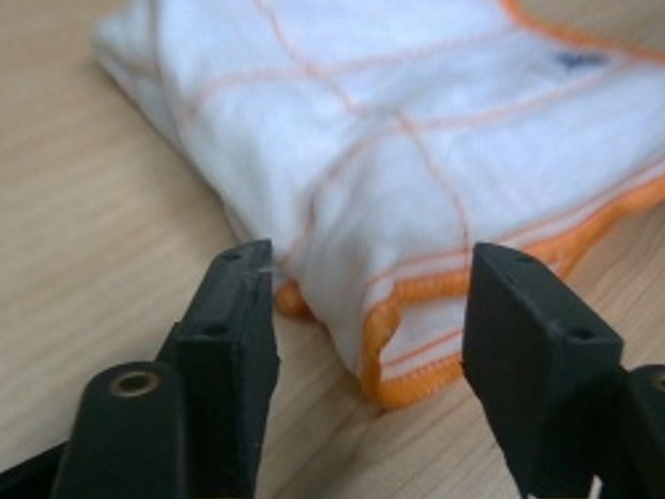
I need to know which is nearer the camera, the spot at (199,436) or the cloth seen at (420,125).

the spot at (199,436)

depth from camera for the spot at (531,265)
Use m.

0.09 m

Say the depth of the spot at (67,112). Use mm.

164 mm

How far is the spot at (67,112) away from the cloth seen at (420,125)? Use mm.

101 mm

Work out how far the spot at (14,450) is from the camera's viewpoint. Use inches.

4 in

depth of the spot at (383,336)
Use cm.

11 cm

